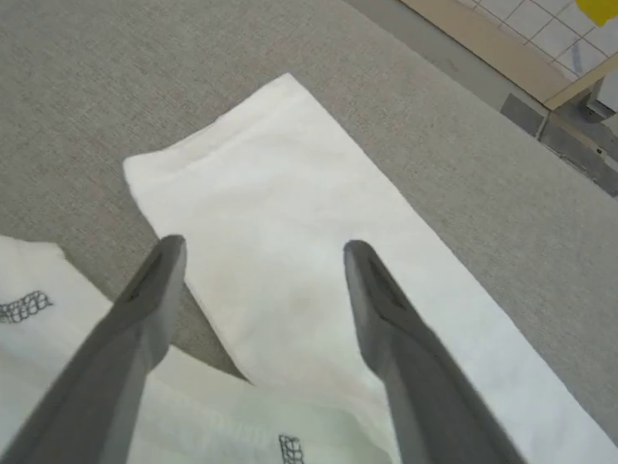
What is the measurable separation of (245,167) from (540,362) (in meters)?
0.156

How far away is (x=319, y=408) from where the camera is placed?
0.156 meters

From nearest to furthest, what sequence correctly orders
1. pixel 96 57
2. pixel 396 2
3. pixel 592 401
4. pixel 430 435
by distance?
1. pixel 430 435
2. pixel 96 57
3. pixel 592 401
4. pixel 396 2

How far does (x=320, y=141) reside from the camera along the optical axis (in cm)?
19.6

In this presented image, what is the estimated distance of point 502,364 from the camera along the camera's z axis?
7.51 inches

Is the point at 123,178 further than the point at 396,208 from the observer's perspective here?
No

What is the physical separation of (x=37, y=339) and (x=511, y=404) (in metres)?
0.189

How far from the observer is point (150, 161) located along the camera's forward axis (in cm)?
16.6

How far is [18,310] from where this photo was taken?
132mm

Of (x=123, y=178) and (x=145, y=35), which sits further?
(x=145, y=35)

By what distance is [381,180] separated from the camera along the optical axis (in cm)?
20.0

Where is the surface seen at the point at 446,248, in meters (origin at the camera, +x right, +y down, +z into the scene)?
(0.062, 0.007, 0.199)

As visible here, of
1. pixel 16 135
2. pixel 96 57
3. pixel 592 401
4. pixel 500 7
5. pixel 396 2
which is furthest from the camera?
pixel 396 2

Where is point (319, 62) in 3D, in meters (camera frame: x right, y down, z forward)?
(0.006, -0.089, 0.213)

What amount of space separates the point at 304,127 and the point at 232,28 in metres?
0.066

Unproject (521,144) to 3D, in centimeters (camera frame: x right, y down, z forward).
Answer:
(12.2, -5.2, 25.4)

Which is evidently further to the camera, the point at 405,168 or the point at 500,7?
the point at 500,7

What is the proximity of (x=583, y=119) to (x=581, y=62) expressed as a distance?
133 mm

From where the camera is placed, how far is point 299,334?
167 millimetres

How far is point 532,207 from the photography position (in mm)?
229

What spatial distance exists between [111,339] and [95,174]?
0.366 ft

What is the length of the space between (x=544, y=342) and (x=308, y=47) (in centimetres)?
18.1

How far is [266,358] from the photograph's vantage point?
160 millimetres
